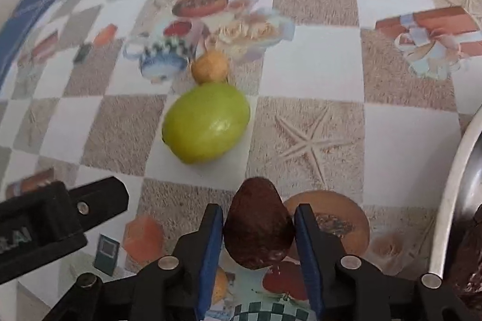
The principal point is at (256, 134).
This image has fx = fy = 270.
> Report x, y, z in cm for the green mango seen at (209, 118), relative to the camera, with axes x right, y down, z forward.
(-2.3, -1.1, 13.0)
